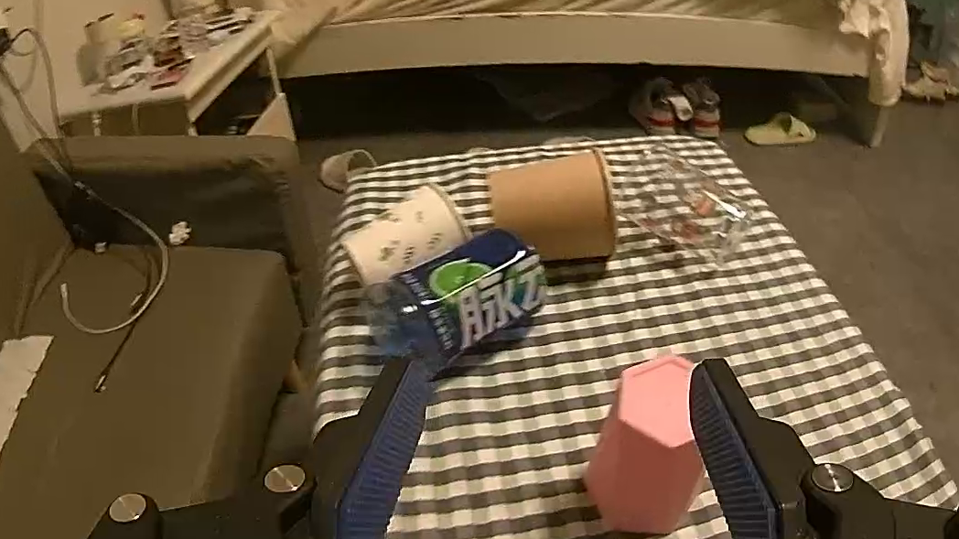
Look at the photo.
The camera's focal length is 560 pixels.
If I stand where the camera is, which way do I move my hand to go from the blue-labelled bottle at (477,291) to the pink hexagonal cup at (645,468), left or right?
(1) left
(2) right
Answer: (2) right
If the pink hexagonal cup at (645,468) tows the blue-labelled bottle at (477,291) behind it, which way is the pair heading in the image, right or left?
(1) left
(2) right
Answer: (2) right
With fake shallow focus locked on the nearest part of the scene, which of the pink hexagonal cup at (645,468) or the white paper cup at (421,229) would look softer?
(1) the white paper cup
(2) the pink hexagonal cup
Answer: (1) the white paper cup
